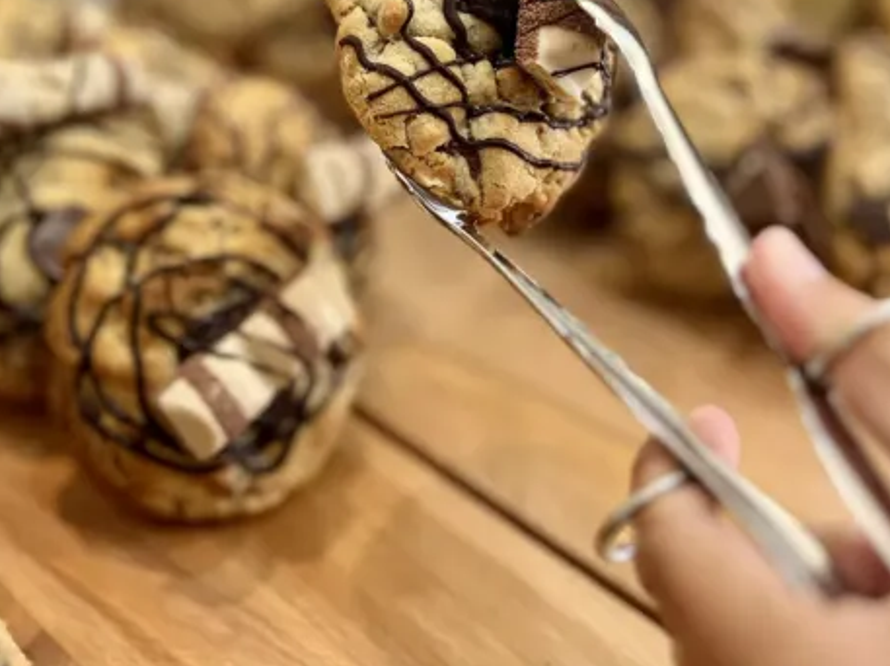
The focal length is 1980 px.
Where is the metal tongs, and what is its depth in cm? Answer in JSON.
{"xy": [805, 380], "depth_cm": 41.1}
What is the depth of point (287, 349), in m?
0.517
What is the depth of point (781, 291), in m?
0.414
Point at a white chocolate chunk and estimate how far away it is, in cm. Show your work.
Pixel: (226, 386)
Endpoints: (178, 439), (281, 330)
Size in pixels = sqrt((281 - 178)^2 + (439 - 330)^2) = 150 px
Real size ≈ 3.8 cm
Distance from the camera = focal length * real size / size in pixels = 1980 * 3.8 / 150 = 50.2 cm
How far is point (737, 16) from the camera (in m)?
0.708
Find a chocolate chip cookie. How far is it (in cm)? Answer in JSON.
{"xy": [474, 37], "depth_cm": 45.8}
